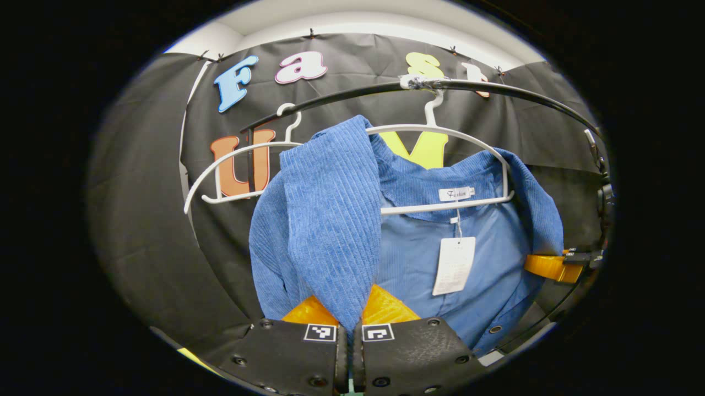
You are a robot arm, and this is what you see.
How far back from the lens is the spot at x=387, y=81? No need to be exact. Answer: 54 centimeters
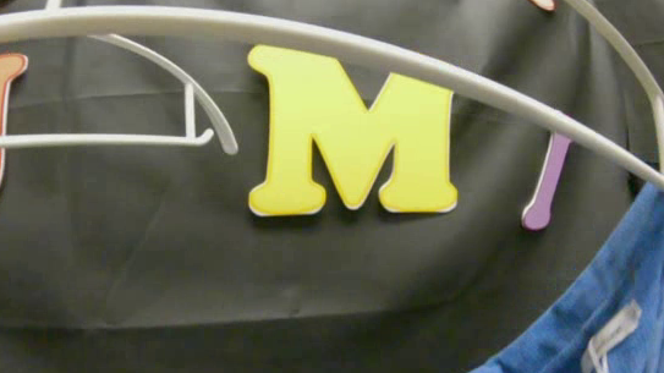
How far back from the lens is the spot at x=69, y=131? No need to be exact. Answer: 44 centimeters
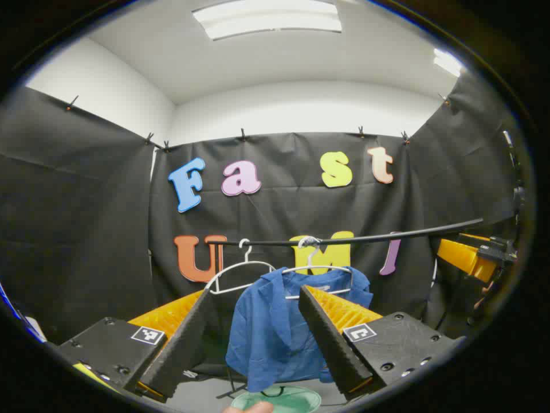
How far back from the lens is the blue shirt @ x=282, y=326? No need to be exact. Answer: 36 centimeters
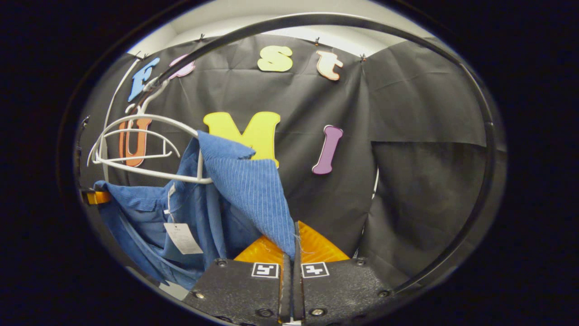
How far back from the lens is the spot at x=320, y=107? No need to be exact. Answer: 68 centimeters
